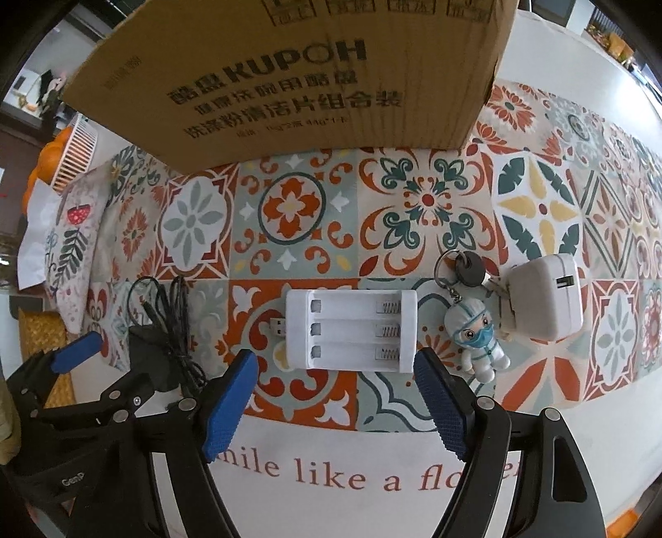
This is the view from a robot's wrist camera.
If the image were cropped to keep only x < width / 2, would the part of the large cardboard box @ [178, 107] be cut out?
No
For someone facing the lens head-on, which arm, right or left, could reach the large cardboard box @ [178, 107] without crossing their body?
Right
